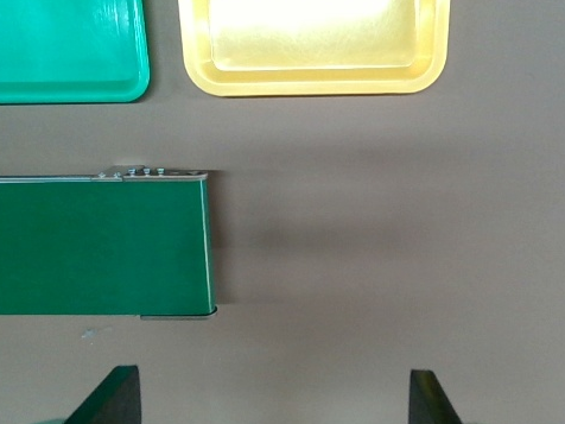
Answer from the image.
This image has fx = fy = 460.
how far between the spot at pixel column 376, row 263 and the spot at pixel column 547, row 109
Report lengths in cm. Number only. 25.7
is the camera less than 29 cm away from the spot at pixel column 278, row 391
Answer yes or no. No.
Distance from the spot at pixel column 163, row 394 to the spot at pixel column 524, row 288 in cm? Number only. 49.0
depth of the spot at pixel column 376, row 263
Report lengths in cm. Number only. 55.1
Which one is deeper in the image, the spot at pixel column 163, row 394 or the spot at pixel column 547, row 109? spot at pixel column 163, row 394
